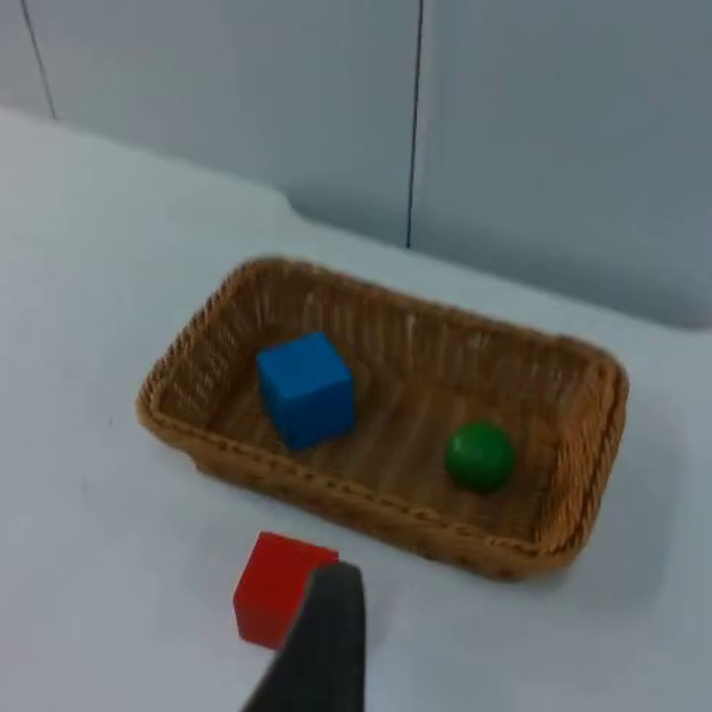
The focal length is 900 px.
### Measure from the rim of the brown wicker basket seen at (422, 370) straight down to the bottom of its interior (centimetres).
5 cm

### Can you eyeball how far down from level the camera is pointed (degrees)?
45°

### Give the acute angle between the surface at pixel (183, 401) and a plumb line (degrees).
18°

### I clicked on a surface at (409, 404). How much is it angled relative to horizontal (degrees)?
1°

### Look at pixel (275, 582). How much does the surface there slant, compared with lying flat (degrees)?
1°

